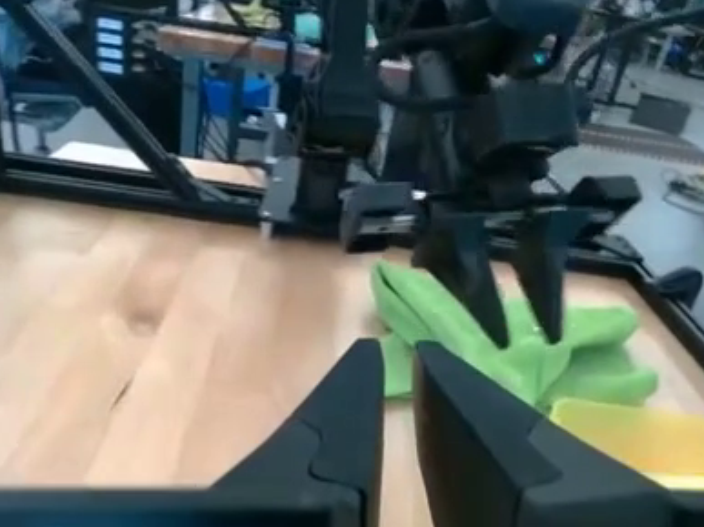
Operator: How far from the camera would you say point (195, 451) is?
A: 554 mm
B: 358 mm
C: 1325 mm
D: 857 mm
Robot: B
Operator: From this vantage point, how far off is point (533, 418)?
A: 74 mm
B: 51 mm
Robot: A
Operator: Order point (179, 139) and point (91, 188) by distance to the camera: which is closest?
A: point (91, 188)
B: point (179, 139)
Robot: A
Operator: Report the depth value at point (19, 160).
A: 161 mm
B: 653 mm
C: 1317 mm
D: 324 mm
Robot: B
Operator: i need the depth for point (128, 80)
A: 1132 mm
B: 1860 mm
Robot: B
Operator: For the log: distance between point (128, 411) and point (179, 139)?
A: 811 mm
B: 385 mm
C: 1708 mm
Robot: C
Operator: In this picture, how far from the camera is point (128, 411)?
A: 82 mm
B: 38 mm
C: 379 mm
D: 177 mm
Robot: C
